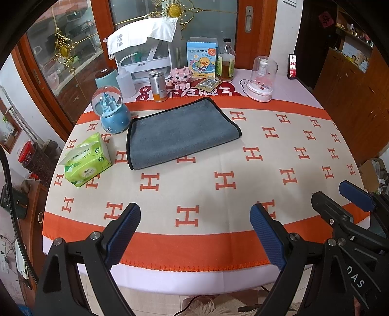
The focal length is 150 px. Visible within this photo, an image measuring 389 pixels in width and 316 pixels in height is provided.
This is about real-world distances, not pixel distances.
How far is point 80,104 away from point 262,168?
1582 millimetres

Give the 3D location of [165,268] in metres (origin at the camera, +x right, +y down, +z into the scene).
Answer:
(-0.056, 0.205, 0.240)

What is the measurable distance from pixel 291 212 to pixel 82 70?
83.11 inches

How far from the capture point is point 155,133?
0.403 m

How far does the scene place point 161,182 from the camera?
33.9 centimetres

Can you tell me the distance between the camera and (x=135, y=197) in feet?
1.054

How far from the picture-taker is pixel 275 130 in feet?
1.359

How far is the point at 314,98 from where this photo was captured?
1.776 ft

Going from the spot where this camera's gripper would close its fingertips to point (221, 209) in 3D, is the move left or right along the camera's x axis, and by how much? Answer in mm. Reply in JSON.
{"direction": "right", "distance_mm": 59}

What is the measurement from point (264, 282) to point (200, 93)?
2.013 feet

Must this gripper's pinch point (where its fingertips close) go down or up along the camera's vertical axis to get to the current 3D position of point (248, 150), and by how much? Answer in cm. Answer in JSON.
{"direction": "up", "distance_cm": 7.4}

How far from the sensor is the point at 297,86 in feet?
1.956

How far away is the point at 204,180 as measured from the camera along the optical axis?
1.110ft

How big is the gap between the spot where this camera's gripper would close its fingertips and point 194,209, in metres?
0.183

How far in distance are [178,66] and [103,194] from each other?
28.51 inches

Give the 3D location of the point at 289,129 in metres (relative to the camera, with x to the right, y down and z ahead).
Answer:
(0.324, -0.121, 0.419)

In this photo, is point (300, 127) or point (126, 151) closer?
point (126, 151)

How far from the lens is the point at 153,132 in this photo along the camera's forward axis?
40.6 cm

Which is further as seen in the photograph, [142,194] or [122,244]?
[142,194]

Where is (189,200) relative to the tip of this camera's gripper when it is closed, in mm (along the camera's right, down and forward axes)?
(-7, 41, 185)

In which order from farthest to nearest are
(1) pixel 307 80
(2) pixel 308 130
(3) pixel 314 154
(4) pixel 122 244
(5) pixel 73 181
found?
(1) pixel 307 80 → (2) pixel 308 130 → (3) pixel 314 154 → (5) pixel 73 181 → (4) pixel 122 244

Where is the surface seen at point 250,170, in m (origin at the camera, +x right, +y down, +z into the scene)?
(0.138, 0.016, 0.346)

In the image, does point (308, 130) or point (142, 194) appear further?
point (308, 130)

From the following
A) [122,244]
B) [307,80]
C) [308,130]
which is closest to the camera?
[122,244]

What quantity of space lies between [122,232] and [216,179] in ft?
0.924

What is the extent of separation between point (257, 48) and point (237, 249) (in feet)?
2.870

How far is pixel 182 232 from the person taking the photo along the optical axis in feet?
0.918
